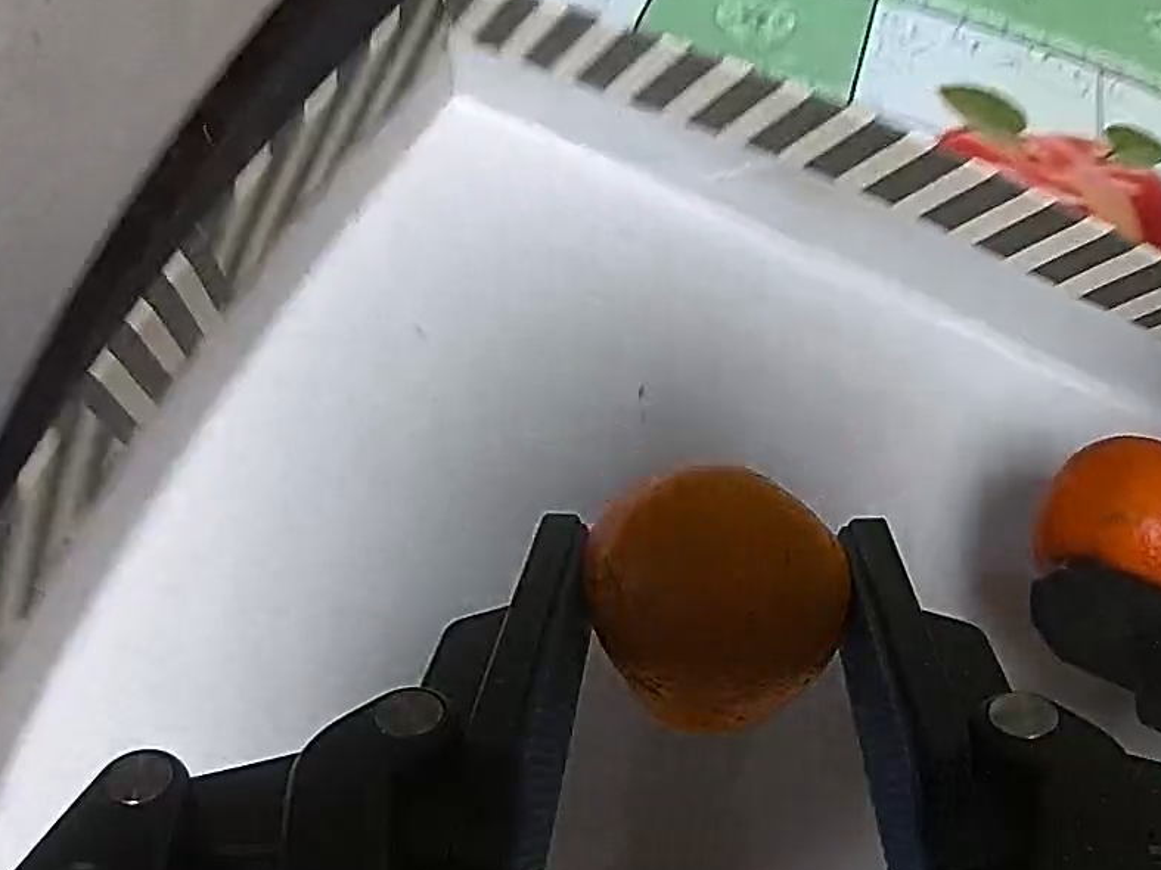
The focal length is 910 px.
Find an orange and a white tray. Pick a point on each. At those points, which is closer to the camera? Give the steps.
Orange: pixel (719, 615), depth ≈ 10.0 cm
White tray: pixel (487, 313), depth ≈ 17.6 cm
Depths: 10.0 < 17.6
Closer: orange
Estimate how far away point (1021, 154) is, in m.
0.220
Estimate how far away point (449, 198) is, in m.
0.188
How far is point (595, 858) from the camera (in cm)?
13.0
